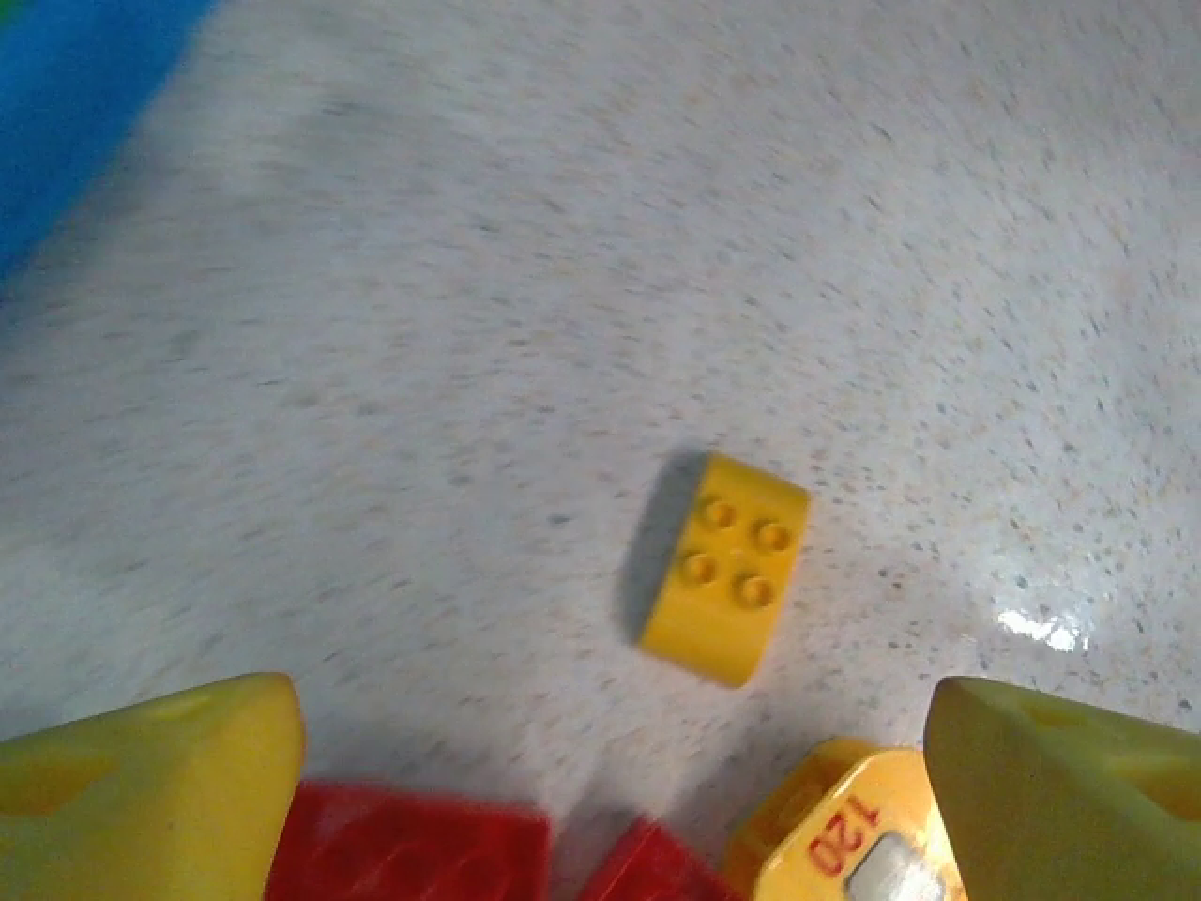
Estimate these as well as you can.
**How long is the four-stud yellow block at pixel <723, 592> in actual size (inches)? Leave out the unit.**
2.4

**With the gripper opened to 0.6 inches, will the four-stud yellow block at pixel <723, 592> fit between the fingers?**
no

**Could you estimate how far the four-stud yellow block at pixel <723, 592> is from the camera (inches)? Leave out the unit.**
7.7

